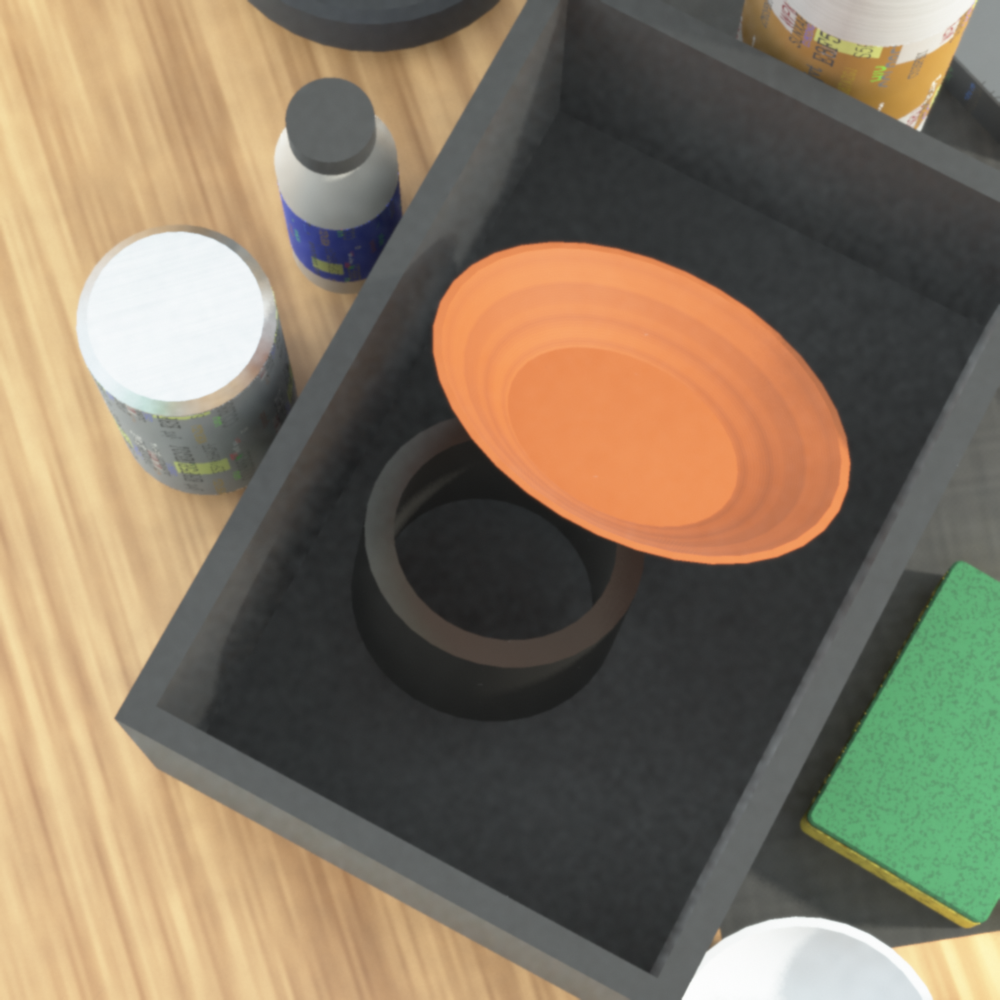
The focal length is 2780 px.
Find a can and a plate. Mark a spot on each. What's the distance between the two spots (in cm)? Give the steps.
Can: at (188, 355), depth ≈ 91.0 cm
Plate: at (641, 403), depth ≈ 92.8 cm
Difference across the image ≈ 15.0 cm
Depth difference = 92.8 − 91.0 = 1.8 cm
Distance = √(difference across the image² + depth difference²) = √(15.0² + 1.8²) = 15.1 cm
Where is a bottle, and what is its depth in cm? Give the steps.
Pixel: (337, 183)
Opposite edges: (280, 192), (398, 178)
Apparent size = √((398 − 280)² + (192 − 178)²) = 119 px
Real size ≈ 4.1 cm
Depth = focal length × real size / apparent size = 2780 × 4.1 / 119 = 95.8 cm
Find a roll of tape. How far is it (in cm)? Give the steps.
Pixel: (448, 651)
Opposite edges: (367, 509), (595, 673)
Apparent size = √((595 − 367)² + (673 − 509)²) = 281 px
Real size ≈ 9.8 cm
Depth = focal length × real size / apparent size = 2780 × 9.8 / 281 = 97.0 cm
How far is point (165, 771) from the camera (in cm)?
99.2
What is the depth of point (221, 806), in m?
0.999
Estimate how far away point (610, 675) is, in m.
1.007
